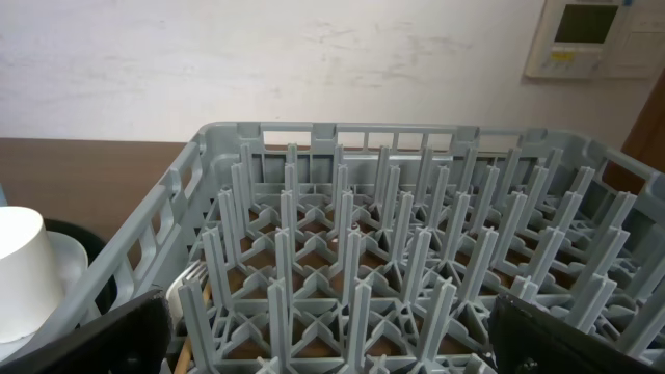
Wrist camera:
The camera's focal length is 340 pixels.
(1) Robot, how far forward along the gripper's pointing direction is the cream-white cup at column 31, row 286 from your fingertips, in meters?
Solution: Roughly 0.12 m
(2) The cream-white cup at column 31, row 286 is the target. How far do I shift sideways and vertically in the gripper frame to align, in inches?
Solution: 9 in to the left; 4 in down
